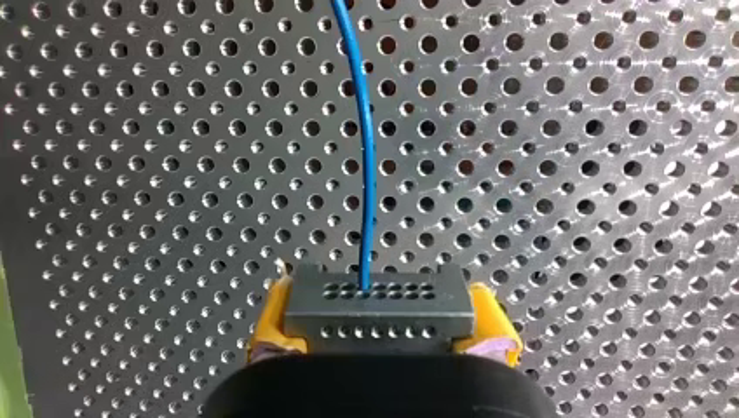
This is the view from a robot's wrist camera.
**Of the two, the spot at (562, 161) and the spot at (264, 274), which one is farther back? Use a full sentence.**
Between the spot at (562, 161) and the spot at (264, 274), the more distant from the lens is the spot at (264, 274).

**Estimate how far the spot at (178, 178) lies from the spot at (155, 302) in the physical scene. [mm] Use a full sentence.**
distance from the spot at (155, 302) to the spot at (178, 178) is roughly 81 mm

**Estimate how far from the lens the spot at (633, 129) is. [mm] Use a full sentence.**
Judging by eye, the spot at (633, 129) is 261 mm from the camera.

